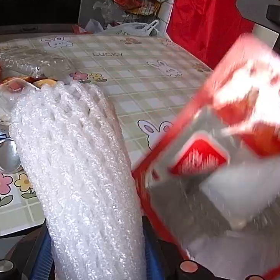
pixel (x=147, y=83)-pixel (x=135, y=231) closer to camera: pixel (x=135, y=231)
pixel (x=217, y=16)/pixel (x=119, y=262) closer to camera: pixel (x=119, y=262)
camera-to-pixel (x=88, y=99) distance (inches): 4.6
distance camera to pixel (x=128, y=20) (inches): 62.8
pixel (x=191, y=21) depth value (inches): 40.8
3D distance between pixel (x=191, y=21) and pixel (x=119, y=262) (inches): 46.1
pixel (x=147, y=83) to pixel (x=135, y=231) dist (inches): 19.5
